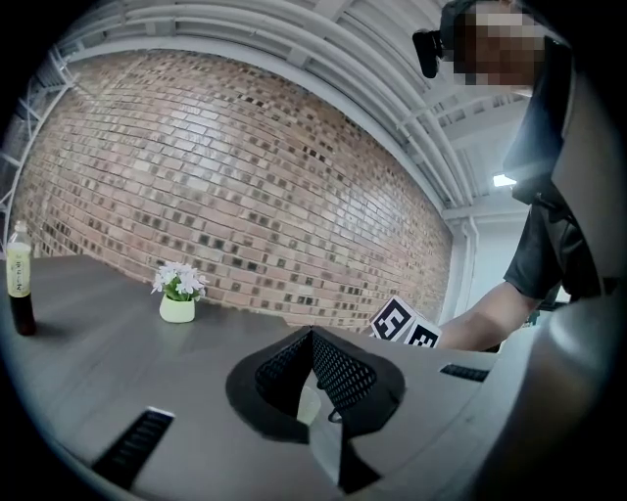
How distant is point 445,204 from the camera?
1.983m

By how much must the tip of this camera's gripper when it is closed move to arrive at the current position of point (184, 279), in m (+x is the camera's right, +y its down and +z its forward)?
(-0.410, 0.043, 0.263)

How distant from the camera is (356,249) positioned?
103.4 centimetres

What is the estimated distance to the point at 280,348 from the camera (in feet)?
0.224

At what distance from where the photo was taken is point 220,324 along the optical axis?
492 millimetres

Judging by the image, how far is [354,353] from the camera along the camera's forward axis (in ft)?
0.204

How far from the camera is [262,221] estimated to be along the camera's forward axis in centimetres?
74.1

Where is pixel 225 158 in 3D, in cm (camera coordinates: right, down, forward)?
(-45.8, -47.7, 63.9)

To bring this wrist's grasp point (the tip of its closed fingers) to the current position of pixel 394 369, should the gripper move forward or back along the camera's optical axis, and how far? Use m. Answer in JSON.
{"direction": "back", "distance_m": 0.064}

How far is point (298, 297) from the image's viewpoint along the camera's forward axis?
839 mm

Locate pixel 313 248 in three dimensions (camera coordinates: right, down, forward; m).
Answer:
(0.000, -0.004, 0.878)

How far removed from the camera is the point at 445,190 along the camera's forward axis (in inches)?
61.10

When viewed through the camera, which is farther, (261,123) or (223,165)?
(261,123)

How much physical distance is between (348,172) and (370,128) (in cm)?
68.2

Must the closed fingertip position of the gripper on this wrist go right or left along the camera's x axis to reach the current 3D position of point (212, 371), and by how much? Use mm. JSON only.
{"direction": "left", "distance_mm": 257}

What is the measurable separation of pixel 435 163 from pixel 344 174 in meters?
1.416

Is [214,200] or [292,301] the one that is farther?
[292,301]

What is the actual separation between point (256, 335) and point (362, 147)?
149.2 centimetres

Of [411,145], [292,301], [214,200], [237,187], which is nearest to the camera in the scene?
[214,200]

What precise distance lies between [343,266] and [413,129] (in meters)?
1.598

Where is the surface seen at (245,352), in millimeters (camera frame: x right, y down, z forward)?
(-214, 331, 388)

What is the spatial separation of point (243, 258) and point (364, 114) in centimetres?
167.1

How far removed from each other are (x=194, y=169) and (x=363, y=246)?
1.159 m

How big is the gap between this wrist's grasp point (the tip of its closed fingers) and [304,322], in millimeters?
852

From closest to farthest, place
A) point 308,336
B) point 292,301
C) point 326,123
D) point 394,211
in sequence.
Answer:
point 308,336 < point 292,301 < point 326,123 < point 394,211

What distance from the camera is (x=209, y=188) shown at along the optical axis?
614 millimetres

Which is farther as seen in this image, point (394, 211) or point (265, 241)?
point (394, 211)
